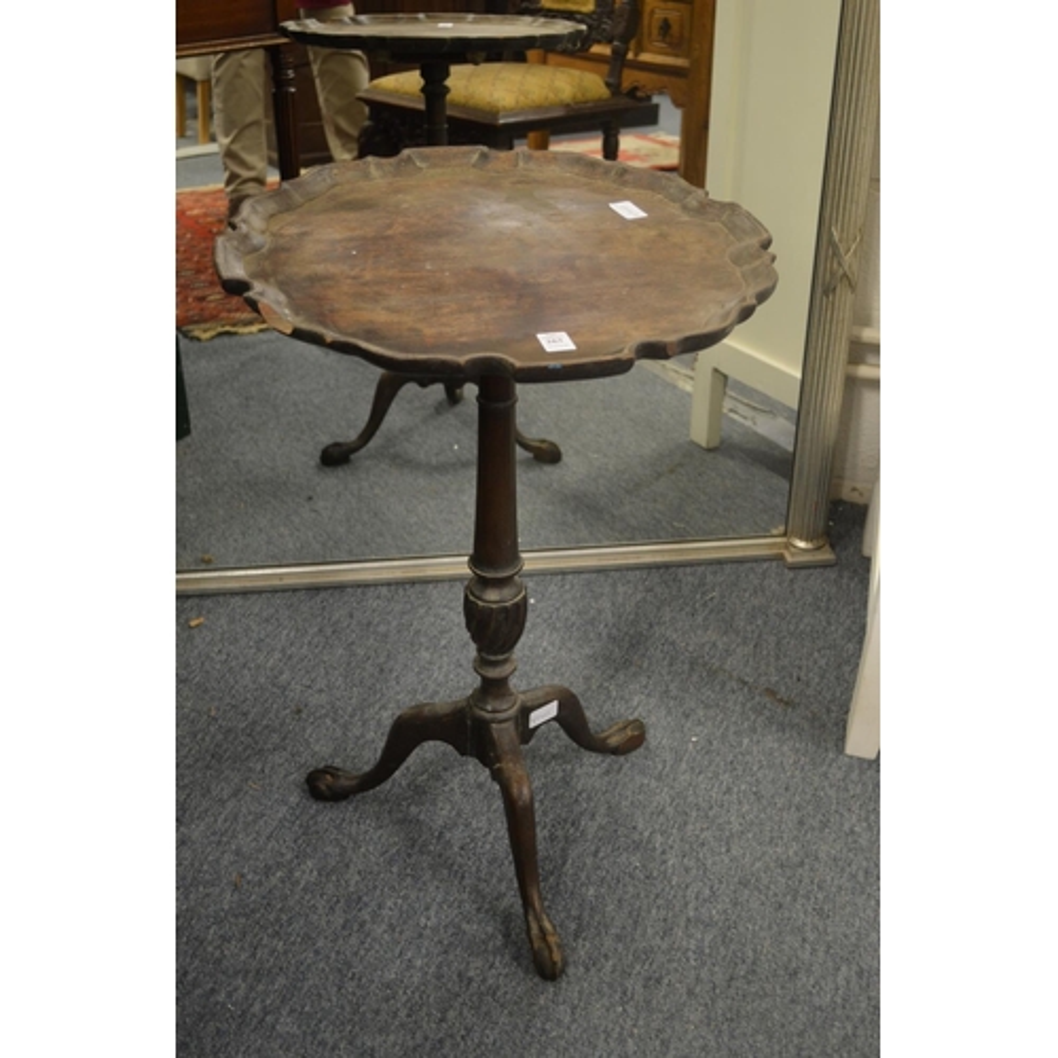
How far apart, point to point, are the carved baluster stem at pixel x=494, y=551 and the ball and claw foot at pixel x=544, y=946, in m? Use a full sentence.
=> The carved baluster stem at pixel x=494, y=551 and the ball and claw foot at pixel x=544, y=946 are 0.41m apart.
